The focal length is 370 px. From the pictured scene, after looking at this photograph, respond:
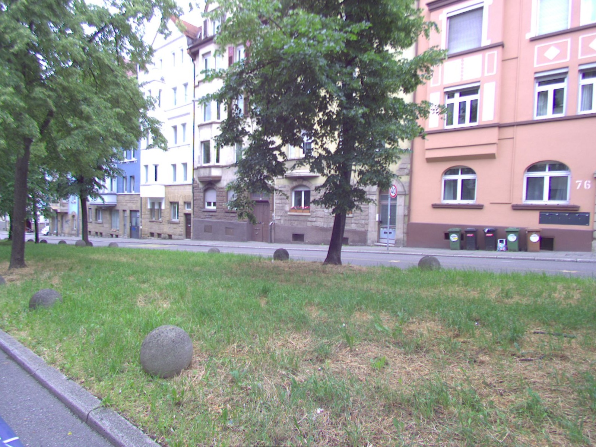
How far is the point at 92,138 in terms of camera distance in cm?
886

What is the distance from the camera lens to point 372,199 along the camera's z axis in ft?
26.5

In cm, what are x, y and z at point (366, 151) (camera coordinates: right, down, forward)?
(134, -138, 743)

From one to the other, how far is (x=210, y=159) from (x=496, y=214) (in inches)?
850

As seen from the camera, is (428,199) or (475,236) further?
(428,199)

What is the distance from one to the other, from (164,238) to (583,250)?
94.3ft

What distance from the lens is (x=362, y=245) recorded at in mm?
19894

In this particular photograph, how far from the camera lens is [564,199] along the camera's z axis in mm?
14860

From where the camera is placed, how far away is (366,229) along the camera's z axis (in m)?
19.9

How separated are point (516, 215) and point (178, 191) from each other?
2452 cm

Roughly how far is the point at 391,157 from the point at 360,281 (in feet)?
8.34

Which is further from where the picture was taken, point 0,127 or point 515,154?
point 515,154

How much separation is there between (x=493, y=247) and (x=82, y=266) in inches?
592

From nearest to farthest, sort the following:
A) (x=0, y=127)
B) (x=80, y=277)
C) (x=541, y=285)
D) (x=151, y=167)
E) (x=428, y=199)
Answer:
1. (x=541, y=285)
2. (x=0, y=127)
3. (x=80, y=277)
4. (x=428, y=199)
5. (x=151, y=167)

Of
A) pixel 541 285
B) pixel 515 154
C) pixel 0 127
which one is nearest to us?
pixel 541 285

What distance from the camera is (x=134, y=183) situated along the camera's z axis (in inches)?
1409

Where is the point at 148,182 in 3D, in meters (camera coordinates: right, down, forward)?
(-13.18, -3.52, 32.02)

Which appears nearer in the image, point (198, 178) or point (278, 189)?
point (278, 189)

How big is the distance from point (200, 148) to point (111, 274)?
2052 cm

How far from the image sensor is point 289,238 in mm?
23126

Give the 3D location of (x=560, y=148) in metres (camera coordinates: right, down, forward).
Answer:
(9.89, -2.79, 14.73)

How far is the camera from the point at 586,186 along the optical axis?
1428 cm

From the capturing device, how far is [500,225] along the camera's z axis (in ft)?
52.6
